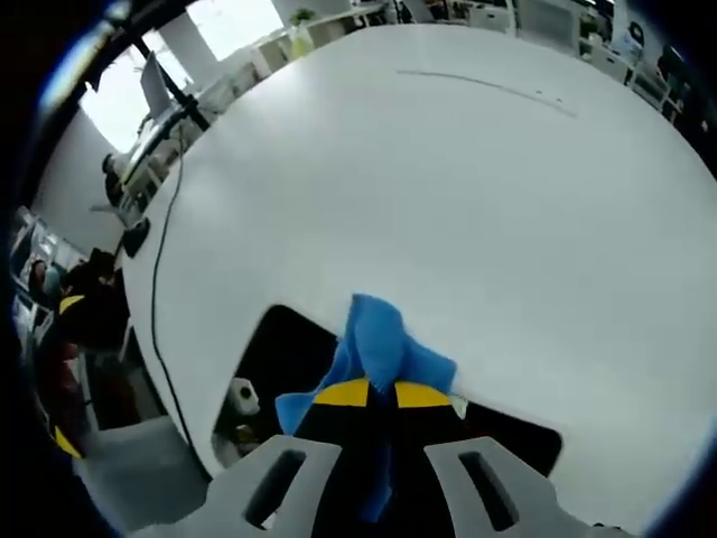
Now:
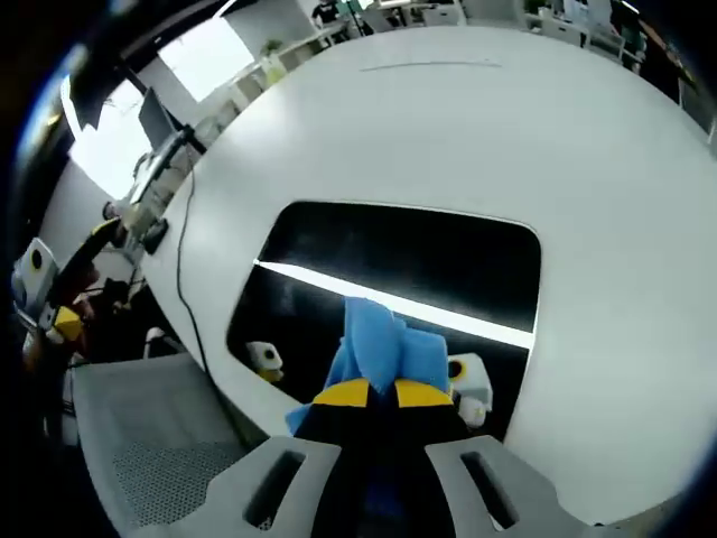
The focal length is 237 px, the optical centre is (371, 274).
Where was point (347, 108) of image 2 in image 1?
[380, 129]
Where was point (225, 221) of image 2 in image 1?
[204, 269]
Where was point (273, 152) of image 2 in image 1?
[271, 176]
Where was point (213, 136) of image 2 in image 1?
[226, 101]
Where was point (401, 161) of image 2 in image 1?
[450, 281]
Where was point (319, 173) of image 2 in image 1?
[328, 252]
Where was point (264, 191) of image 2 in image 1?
[252, 246]
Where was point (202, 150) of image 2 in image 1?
[203, 127]
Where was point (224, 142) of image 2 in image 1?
[226, 125]
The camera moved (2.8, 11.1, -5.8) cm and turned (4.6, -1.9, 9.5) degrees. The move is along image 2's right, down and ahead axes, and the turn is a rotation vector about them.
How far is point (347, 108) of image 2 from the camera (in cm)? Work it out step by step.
Match in image 1: (380, 129)
Lens distortion: too large to triangulate
Estimated depth ≈ 28.5 cm
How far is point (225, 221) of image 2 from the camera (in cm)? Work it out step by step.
Match in image 1: (204, 269)
Lens distortion: too large to triangulate
Estimated depth ≈ 26.8 cm
